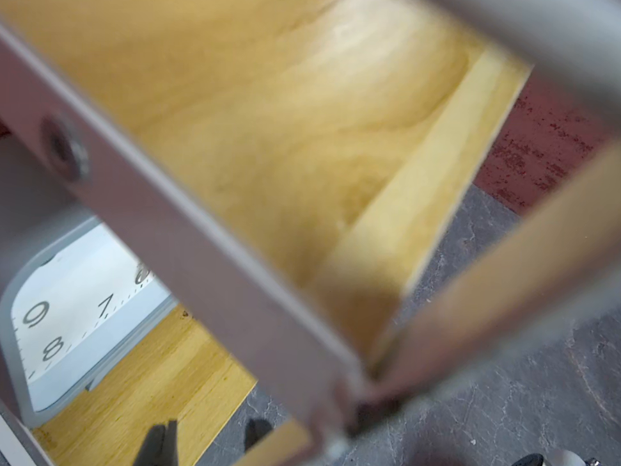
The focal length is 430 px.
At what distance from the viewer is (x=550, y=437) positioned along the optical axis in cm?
51.4

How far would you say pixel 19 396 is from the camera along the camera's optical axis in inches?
5.33

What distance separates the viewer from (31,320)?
0.121 m

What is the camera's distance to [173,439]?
8.4 cm

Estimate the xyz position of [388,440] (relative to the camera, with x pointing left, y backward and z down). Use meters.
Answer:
(-0.062, -0.423, 0.170)

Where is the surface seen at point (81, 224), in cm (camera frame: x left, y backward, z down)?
(6.7, -11.5, -0.2)

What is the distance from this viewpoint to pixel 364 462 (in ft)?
1.314

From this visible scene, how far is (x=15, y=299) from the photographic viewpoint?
0.105m

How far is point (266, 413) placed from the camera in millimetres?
381

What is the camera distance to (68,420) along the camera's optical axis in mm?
168

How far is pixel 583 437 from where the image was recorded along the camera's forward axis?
535 mm

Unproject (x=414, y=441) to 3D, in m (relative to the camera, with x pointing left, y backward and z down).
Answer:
(-0.086, -0.435, 0.173)
